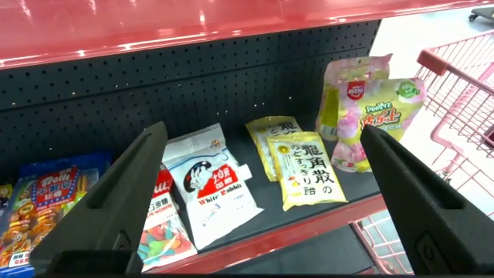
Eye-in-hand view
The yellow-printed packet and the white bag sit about 207 mm from each other.
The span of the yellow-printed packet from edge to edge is 126 mm.
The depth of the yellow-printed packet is 544 mm.
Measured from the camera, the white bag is 492 mm away.
